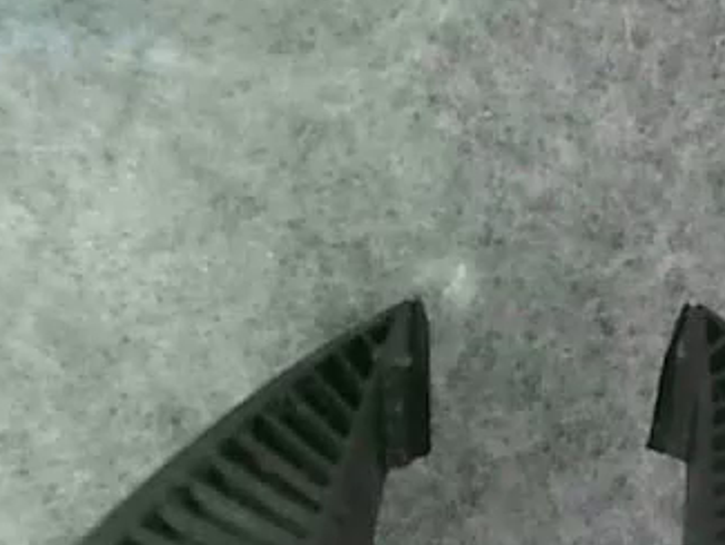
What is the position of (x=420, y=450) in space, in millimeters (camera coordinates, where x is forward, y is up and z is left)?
(124, -21, -7)

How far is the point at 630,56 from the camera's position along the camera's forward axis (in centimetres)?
13.4

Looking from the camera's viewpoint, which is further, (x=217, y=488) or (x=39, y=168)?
(x=39, y=168)

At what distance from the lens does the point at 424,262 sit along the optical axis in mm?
134

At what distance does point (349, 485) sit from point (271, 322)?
0.123 feet

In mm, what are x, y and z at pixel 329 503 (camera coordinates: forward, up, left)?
(97, -21, 3)

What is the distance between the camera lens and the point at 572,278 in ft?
0.440

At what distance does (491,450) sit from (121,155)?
2.41 inches

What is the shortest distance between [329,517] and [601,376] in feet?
0.173

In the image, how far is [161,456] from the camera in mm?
134

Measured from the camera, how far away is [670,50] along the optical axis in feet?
0.439

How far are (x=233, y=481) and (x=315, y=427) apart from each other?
0.012 meters

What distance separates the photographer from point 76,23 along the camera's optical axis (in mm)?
134

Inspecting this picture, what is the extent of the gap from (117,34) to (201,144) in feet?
0.058

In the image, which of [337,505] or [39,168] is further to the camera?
[39,168]

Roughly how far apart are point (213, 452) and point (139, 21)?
0.061 meters

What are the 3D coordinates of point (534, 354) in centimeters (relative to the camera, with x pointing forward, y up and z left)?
(13.4, -1.1, -2.3)

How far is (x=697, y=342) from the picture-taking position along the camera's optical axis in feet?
0.383

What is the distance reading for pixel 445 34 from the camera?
0.438 feet

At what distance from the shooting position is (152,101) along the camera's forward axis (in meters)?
0.134

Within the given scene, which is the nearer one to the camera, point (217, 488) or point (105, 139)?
point (217, 488)
